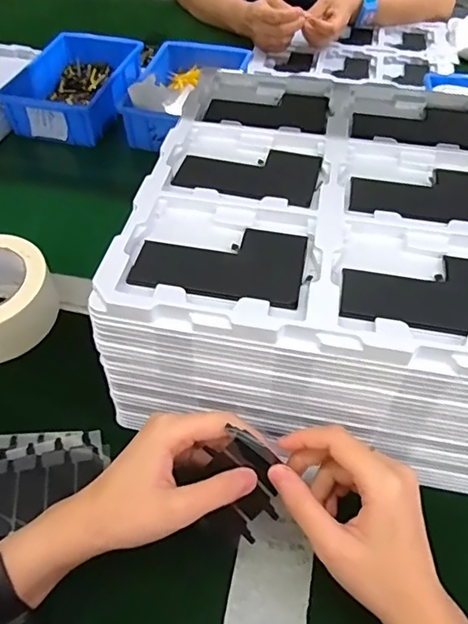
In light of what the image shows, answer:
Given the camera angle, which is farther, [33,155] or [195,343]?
[33,155]

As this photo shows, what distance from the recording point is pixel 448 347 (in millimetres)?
284

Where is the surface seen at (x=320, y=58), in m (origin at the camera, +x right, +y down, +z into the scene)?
(0.137, -0.400, 0.782)

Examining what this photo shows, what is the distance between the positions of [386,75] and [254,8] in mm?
227

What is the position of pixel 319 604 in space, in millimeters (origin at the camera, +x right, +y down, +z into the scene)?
(54, 183, 338)

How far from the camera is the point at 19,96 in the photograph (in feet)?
2.15

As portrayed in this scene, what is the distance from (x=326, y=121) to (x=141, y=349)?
258 millimetres

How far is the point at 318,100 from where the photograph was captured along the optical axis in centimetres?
46.8

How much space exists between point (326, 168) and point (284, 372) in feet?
0.56

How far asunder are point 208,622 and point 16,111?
0.61m

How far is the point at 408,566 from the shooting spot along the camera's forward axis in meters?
0.29

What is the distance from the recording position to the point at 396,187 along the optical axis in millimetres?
385

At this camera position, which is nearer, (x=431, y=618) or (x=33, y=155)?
(x=431, y=618)

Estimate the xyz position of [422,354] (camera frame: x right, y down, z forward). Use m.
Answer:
(0.103, 0.023, 0.285)

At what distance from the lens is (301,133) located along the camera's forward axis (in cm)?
42.3

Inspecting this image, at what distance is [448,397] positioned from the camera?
30.2 centimetres

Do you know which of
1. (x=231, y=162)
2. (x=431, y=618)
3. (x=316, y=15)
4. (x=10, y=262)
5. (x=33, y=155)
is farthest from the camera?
(x=316, y=15)

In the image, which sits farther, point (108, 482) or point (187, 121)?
point (187, 121)

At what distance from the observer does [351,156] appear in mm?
401

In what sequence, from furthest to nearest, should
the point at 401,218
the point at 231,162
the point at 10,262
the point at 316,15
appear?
the point at 316,15 → the point at 10,262 → the point at 231,162 → the point at 401,218

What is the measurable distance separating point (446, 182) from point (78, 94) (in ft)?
1.80

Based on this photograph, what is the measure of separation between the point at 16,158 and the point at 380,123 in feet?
1.56

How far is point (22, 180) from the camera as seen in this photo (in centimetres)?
65.5
